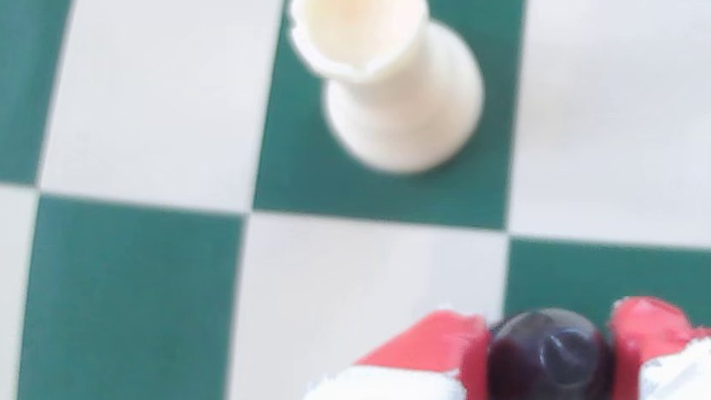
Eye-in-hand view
Which has the larger depth value, the surface at <450, 19> or the black bishop at <548, 376>? the surface at <450, 19>
How far into the scene is the surface at <104, 44>, counting from the camera? (in inches) Roughly is fine. 6 inches
hey which is further back, the surface at <62, 210> or the surface at <311, 13> the surface at <62, 210>
At what distance from the camera does the surface at <193, 223> appear? (in inches) Roughly is fine. 6 inches
Not the pixel distance, the real one: how far is the surface at <104, 44> from the black bishop at <548, 376>? (in inches) Roughly is fine. 4 inches
If you stretched a string from the surface at <193, 223> straight to the surface at <450, 19>, how long would it be? (in inches) Roughly is fine. 2 inches
